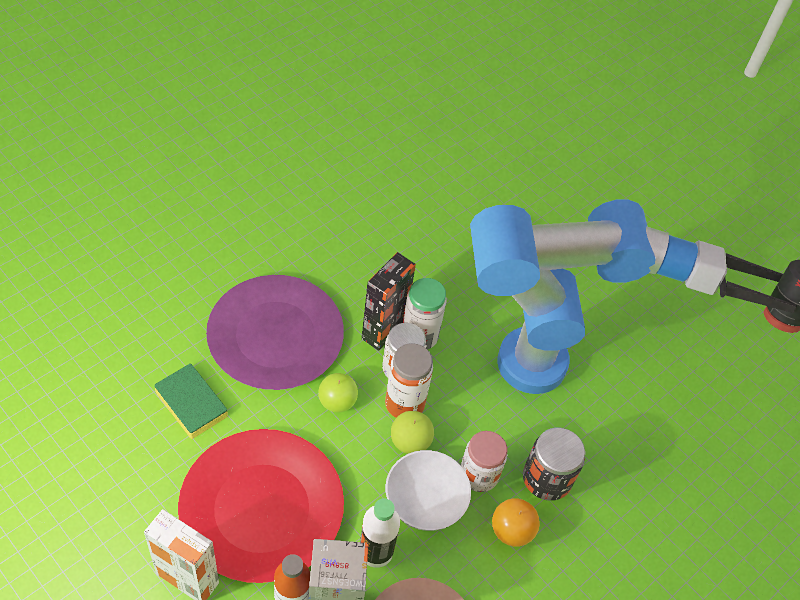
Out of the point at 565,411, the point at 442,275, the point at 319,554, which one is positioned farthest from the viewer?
the point at 442,275

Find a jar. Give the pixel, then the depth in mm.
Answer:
(554, 464), 1679 mm

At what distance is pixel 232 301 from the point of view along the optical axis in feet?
6.29

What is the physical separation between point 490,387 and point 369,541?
16.07 inches

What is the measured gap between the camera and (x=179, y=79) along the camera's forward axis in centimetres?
224.0

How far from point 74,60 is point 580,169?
109.7 cm

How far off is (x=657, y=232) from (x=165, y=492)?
91.7 centimetres

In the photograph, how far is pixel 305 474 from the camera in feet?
5.72

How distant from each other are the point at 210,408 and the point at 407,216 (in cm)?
57.2

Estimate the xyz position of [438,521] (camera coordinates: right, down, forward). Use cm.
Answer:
(6.3, 36.1, 171.5)

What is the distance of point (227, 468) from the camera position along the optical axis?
173.7cm

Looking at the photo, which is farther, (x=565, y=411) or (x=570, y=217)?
(x=570, y=217)

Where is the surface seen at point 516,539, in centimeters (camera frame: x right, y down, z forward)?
(18.4, 37.9, 166.7)

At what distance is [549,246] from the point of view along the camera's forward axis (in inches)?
63.97

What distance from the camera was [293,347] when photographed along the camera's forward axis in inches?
74.18

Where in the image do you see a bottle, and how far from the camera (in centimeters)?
[292, 579], 150.3 centimeters

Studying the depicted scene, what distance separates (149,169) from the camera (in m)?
2.09

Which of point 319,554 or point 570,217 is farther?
point 570,217

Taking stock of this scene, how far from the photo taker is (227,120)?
7.169ft
